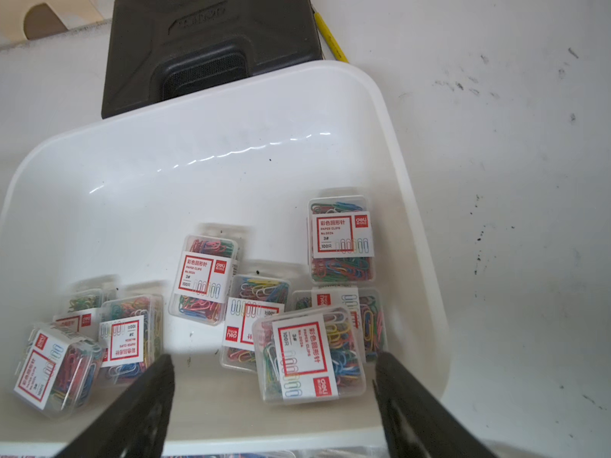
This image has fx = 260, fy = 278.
If you stood in front of the camera, facing it, which way, left or right, would you turn your head to look straight at the black case seen at <209, 52>? Right.
Suppose someone pokes the storage box seen at <176, 178> so it slides left in the picture; does it go away from the centre or toward the centre of the frame? Away from the centre.
Which half of the picture would contain the part of the black case seen at <209, 52>, left or right, after a flip that keeps the top and bottom edges where they are? Right.
